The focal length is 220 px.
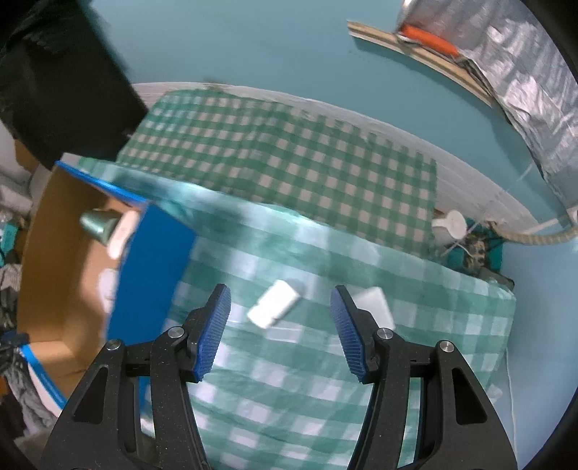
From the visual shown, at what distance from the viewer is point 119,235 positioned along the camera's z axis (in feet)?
0.775

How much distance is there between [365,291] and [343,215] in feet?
1.391

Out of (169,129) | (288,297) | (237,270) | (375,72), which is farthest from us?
(169,129)

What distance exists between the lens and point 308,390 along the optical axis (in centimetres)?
21.2

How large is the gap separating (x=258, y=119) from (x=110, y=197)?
557 millimetres

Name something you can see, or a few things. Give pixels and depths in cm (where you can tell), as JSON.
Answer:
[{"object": "white block", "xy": [275, 304], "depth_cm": 21.7}, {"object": "box", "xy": [72, 275]}]

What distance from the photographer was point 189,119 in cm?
73.2

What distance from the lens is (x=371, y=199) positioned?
624mm

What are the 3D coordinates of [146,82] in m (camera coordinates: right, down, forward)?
(-0.642, -0.731, 0.743)

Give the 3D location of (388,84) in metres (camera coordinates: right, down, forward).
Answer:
(0.301, -0.416, 0.465)

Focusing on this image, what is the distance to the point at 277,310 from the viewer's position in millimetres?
216

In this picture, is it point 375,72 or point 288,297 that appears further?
point 375,72

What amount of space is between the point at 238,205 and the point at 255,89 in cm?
64.3

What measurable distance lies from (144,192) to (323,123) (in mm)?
601

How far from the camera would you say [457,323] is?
0.214 m

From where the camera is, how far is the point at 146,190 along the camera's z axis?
0.278 m

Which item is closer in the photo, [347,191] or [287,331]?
[287,331]

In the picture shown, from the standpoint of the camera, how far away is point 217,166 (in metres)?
0.666
